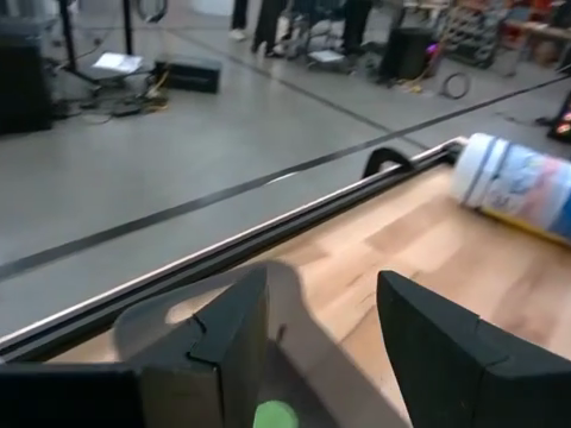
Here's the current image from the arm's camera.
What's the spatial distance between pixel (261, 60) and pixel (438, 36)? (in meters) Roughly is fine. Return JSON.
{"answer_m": 2.12}
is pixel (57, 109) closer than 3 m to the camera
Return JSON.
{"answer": true}
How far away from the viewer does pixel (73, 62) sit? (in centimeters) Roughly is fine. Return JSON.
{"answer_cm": 270}
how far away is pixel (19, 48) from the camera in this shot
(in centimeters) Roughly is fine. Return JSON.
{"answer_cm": 198}
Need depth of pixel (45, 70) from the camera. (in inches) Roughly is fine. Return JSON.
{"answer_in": 84}
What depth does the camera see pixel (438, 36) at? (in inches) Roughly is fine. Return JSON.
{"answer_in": 177}
